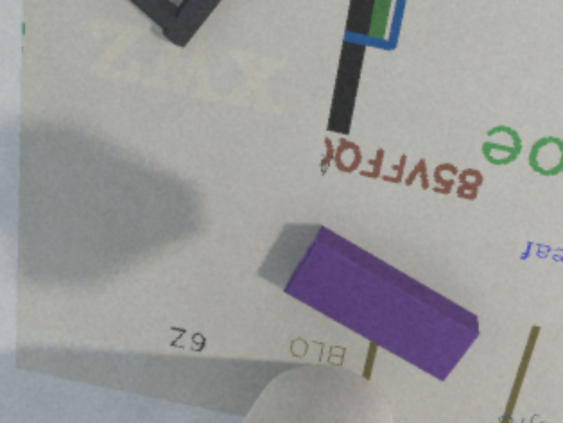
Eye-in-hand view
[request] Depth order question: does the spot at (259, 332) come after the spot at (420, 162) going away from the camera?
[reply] yes
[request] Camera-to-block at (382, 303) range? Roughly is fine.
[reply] 230mm
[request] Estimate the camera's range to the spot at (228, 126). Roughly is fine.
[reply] 236mm
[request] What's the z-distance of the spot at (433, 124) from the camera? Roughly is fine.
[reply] 221mm
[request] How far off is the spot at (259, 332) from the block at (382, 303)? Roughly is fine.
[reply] 53mm
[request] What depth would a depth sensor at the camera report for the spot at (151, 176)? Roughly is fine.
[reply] 248mm
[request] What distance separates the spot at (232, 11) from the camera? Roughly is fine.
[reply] 223mm
